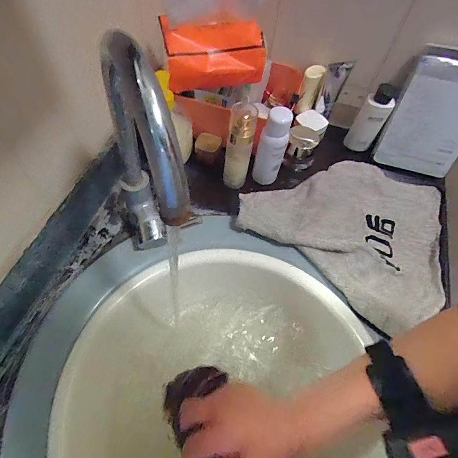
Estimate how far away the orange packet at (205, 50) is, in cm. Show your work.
Edge pixels: (166, 53), (266, 53)
True size ≈ 15.5 cm
Size in pixels = 266 − 166 = 100 px
Focal length ≈ 320 px
Distance = focal length × true size / size in pixels = 320 × 15.5 / 100 = 49.6 cm
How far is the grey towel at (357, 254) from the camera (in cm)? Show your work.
Edge pixels: (240, 194), (418, 323)
True size ≈ 35.1 cm
Size in pixels = √((418 − 240)² + (323 − 194)²) = 220 px
Distance = focal length × true size / size in pixels = 320 × 35.1 / 220 = 51.1 cm
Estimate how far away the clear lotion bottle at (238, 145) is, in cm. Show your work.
Edge pixels: (246, 101), (233, 189)
True size ≈ 14.5 cm
Size in pixels = √((246 − 233)² + (189 − 101)²) = 89 px
Distance = focal length × true size / size in pixels = 320 × 14.5 / 89 = 52.1 cm
